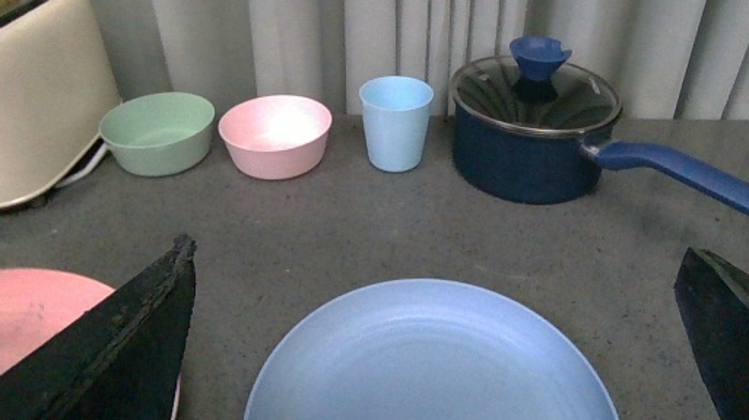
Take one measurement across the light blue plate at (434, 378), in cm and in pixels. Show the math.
Real size ≈ 21.4 cm
Edges: (257, 378), (597, 378)
Apparent size = 597 − 257 = 340 px
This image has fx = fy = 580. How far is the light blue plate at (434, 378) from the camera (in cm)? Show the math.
Distance = focal length × real size / apparent size = 580 × 21.4 / 340 = 36.5 cm
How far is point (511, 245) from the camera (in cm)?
51.4
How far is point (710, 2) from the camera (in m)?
0.655
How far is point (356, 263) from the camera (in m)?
0.493
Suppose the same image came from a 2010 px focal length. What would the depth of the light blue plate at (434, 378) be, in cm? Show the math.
Distance = focal length × real size / apparent size = 2010 × 21.4 / 340 = 126.5 cm
